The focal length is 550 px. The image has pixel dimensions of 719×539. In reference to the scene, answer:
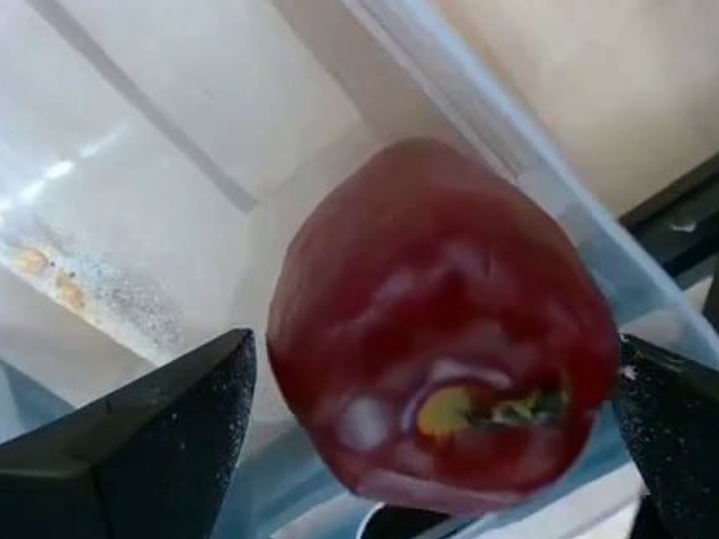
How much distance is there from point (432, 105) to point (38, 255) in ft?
0.402

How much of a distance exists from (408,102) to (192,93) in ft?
0.181

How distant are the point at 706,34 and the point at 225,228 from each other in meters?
0.135

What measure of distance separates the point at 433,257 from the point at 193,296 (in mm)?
109

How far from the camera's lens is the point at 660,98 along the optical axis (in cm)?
13.7

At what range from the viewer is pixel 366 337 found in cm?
8.2

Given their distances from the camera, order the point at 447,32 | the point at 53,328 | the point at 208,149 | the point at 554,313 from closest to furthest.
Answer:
the point at 554,313
the point at 447,32
the point at 208,149
the point at 53,328

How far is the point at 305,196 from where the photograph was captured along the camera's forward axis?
0.153 metres

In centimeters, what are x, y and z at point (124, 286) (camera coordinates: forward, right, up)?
(16.9, -7.1, -0.5)

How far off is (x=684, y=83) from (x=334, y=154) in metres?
0.092

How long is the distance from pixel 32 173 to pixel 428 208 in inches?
4.78

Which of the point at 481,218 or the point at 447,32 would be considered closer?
the point at 481,218

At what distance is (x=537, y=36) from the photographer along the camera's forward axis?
0.131 m

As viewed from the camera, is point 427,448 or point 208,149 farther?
point 208,149

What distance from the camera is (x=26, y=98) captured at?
0.142 metres

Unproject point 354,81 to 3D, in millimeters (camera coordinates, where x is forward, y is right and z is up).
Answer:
(137, -1, 47)

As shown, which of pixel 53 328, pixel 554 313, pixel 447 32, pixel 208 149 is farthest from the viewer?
pixel 53 328

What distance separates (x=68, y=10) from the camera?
0.132 m

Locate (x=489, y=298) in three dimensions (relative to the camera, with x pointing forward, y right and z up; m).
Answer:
(0.079, 0.019, -0.004)

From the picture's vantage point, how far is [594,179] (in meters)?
0.148

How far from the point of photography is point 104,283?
0.169 meters

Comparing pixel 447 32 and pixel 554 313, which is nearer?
pixel 554 313

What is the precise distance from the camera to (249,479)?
192 millimetres
